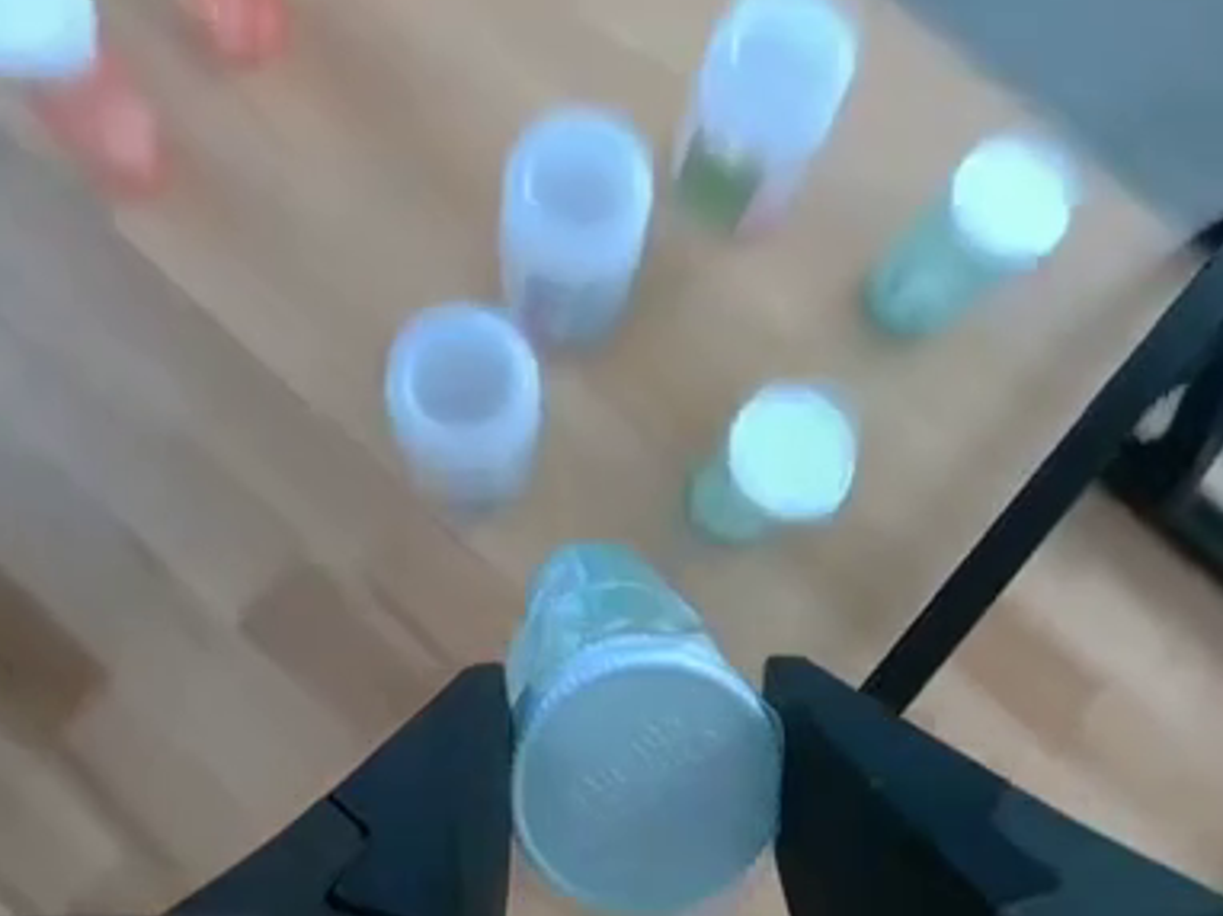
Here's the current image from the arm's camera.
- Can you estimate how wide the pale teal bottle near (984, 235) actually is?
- Somewhere near 2.3 cm.
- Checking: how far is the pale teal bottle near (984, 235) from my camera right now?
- Somewhere near 21.7 cm.
